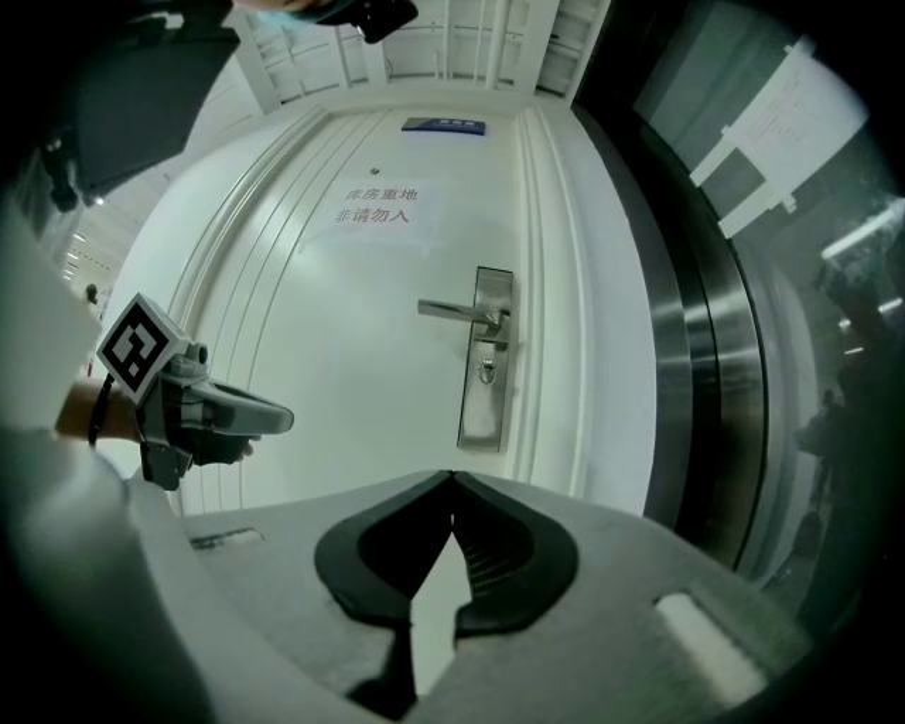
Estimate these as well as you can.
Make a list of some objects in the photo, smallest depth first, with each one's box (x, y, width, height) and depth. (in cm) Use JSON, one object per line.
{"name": "silver metal door handle", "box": [417, 300, 84, 32], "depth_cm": 30.8}
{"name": "white door", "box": [198, 109, 321, 401], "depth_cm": 38.2}

